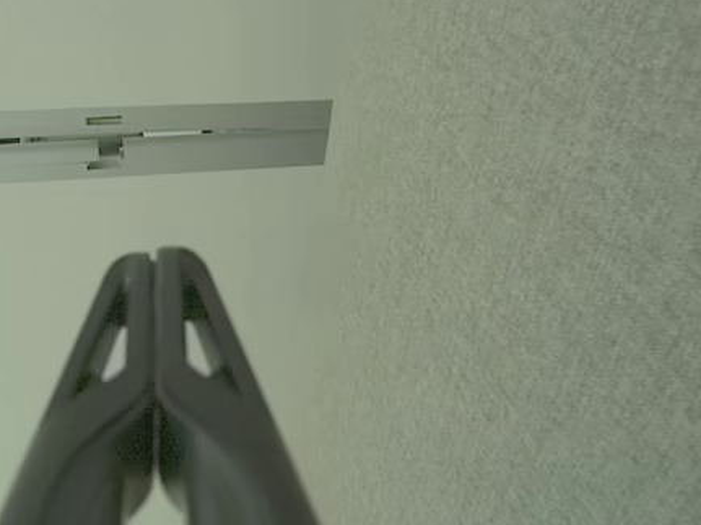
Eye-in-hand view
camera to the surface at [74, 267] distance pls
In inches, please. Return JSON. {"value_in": 33.2}
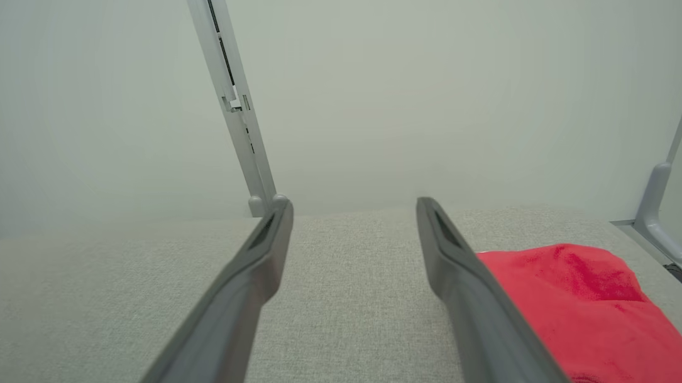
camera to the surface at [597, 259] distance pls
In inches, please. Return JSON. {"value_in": 10.5}
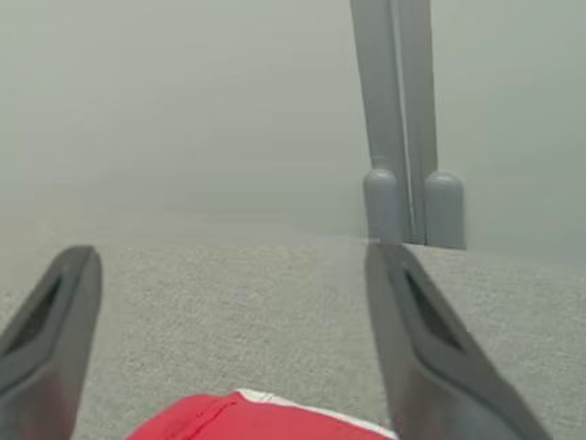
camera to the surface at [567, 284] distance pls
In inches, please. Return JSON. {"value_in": 15.3}
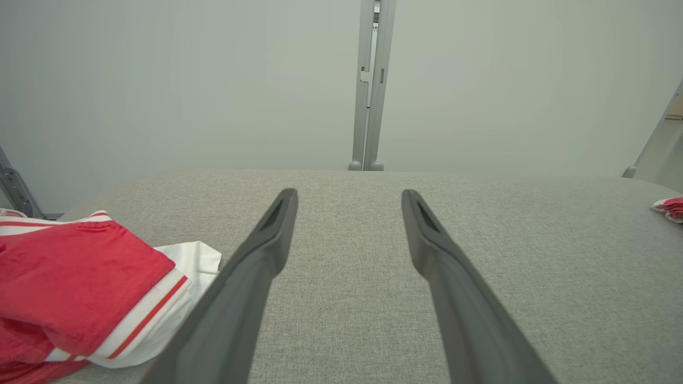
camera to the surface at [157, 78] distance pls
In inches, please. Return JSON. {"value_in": 24.9}
